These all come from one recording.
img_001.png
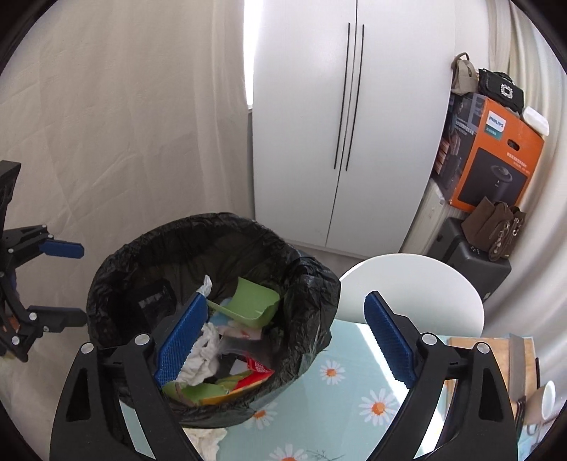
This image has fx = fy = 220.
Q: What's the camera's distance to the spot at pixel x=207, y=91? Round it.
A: approx. 0.63 m
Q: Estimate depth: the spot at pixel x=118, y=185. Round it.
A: approx. 0.42 m
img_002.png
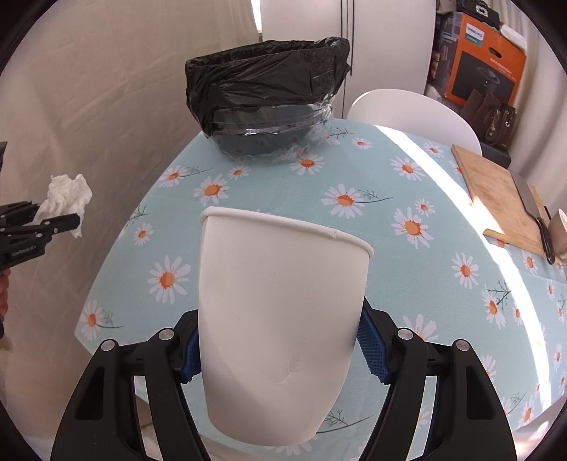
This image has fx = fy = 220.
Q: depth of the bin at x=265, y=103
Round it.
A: approx. 0.23 m
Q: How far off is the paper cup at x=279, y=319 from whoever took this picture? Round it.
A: approx. 0.08 m
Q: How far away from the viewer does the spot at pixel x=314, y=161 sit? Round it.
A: approx. 0.34 m
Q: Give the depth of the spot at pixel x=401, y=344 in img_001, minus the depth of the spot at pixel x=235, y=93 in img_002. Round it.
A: -0.14 m
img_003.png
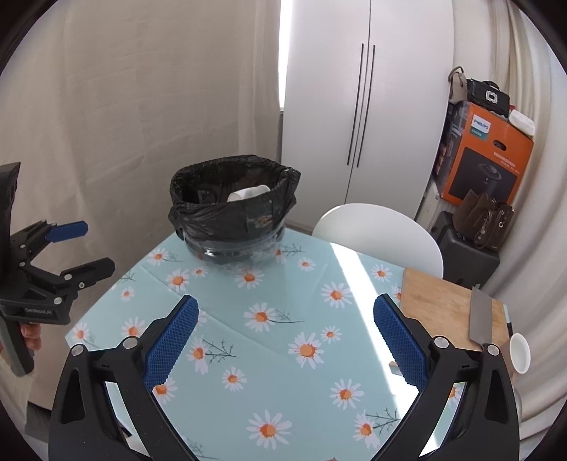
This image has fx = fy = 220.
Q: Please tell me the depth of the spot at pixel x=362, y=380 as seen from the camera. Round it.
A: approx. 0.28 m
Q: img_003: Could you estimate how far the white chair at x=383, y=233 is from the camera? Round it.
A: approx. 0.54 m
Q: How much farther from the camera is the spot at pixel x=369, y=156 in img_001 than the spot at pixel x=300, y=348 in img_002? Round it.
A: 0.91 m
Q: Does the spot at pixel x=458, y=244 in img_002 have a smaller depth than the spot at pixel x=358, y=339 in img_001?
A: yes
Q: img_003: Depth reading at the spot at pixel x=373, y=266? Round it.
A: approx. 0.48 m
